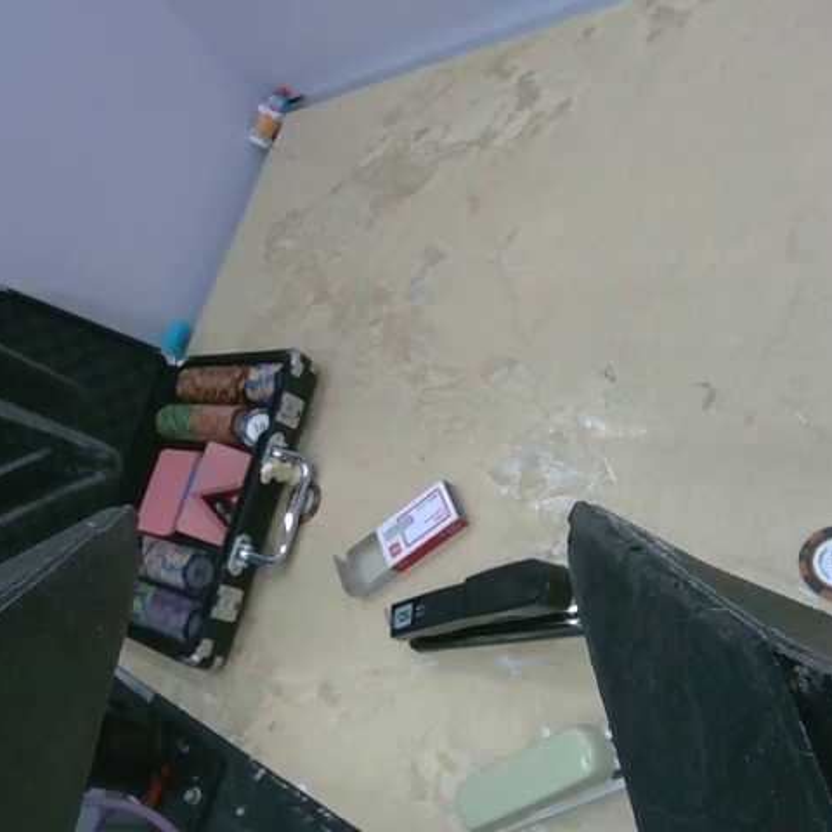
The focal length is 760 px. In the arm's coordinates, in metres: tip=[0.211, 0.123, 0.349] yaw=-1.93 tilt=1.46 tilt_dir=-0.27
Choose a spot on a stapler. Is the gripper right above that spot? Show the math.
Stapler: at (512, 605)
Spot straight below the gripper: (811, 784)
Offset right in the image ≈ -0.110 m
Offset up in the image ≈ 0.100 m
Image right, in the arm's axes = (cos(yaw), sin(yaw)) = (cos(-1.93), sin(-1.93)) = (-0.352, -0.936)
Image up, in the arm's axes = (-sin(yaw), cos(yaw)) = (0.936, -0.352)
Move = offset right × image right + offset up × image up = -0.110 × (-0.352, -0.936) + 0.100 × (0.936, -0.352) = (0.132, 0.068) m
Goal = tip + move = (0.211, 0.123) + (0.132, 0.068) = (0.343, 0.191) m
Distance to move = √(0.132² + 0.068²) = 0.148 m
Lined up (within 0.02 m)? 0.148 ≥ 0.02, so no
